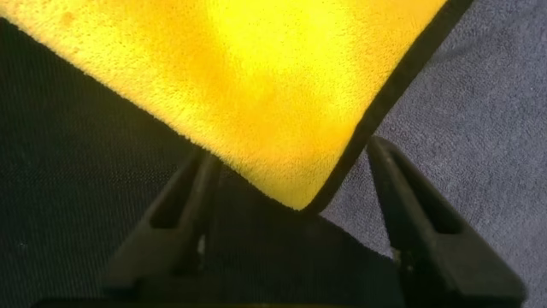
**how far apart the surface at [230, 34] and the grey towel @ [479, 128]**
0.16 m

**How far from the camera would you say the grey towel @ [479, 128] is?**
0.17 m

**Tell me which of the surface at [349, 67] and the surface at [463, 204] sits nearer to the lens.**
The surface at [349, 67]

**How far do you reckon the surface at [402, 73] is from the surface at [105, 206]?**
0.17 m

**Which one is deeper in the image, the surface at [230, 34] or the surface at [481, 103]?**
The surface at [481, 103]

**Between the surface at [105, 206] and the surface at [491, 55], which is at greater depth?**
The surface at [491, 55]

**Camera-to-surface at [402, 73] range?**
0.15 m

